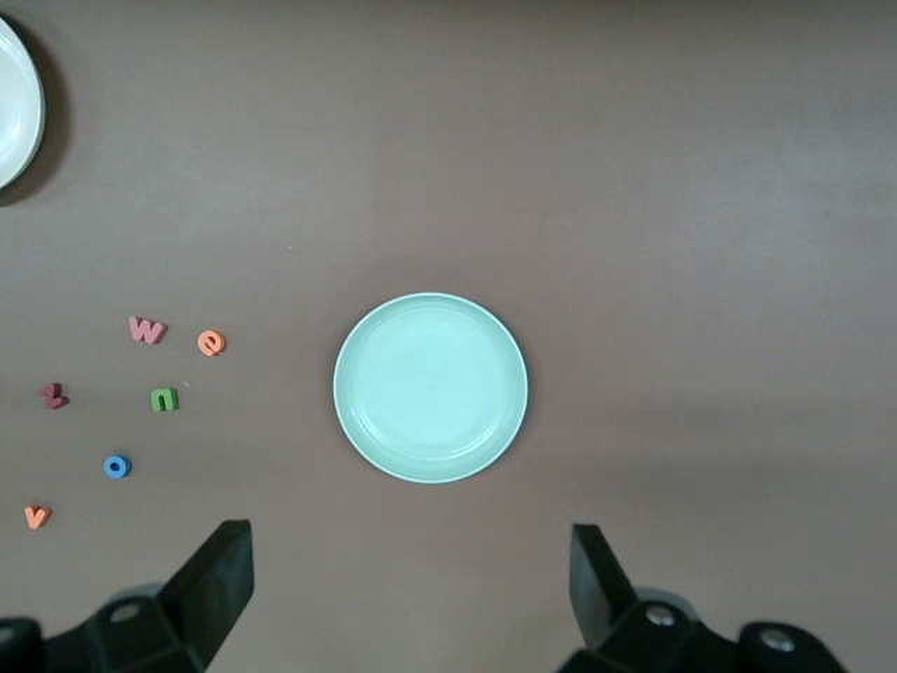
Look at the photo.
narrower than 9 cm, the pale mint-green plate? Yes or no? -> no
Depth reading at the pale mint-green plate? Use centimetres. Reply in plain English. -> Around 57.0 cm.
